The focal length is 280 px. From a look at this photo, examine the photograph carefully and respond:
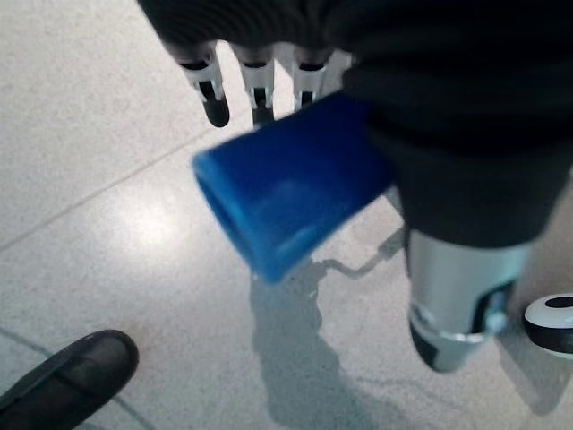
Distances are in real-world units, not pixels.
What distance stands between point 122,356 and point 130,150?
0.875 feet

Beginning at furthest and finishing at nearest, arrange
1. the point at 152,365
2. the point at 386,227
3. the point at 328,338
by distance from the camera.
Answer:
the point at 386,227 → the point at 328,338 → the point at 152,365

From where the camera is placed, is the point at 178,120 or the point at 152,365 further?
the point at 178,120

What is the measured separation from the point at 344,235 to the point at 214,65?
32.5cm

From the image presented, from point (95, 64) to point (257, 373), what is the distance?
48.6cm

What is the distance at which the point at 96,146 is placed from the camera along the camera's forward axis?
38.1 cm

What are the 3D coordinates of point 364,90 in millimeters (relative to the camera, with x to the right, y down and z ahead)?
(18, -34, 69)

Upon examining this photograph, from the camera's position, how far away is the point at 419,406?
39.1 cm

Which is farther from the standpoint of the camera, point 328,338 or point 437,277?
point 328,338

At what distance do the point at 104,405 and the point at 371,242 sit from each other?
15.60 inches

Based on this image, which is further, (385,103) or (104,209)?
(104,209)

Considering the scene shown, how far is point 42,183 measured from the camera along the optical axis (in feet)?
1.173

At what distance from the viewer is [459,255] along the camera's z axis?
82mm

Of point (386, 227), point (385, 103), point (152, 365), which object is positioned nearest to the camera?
point (385, 103)

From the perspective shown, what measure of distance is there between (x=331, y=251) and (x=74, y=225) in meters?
0.340

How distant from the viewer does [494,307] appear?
8.9cm

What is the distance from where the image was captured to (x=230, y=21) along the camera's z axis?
77 mm

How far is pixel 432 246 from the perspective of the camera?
0.083 meters

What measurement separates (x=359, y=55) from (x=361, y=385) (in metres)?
0.411

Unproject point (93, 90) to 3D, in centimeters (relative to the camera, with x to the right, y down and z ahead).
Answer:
(-28.0, -19.7, 39.7)

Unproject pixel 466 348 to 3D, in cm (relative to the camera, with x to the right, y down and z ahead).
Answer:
(6.3, 4.2, 10.1)

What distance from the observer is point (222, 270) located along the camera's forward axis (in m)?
0.379

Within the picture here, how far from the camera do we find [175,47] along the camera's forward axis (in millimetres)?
99
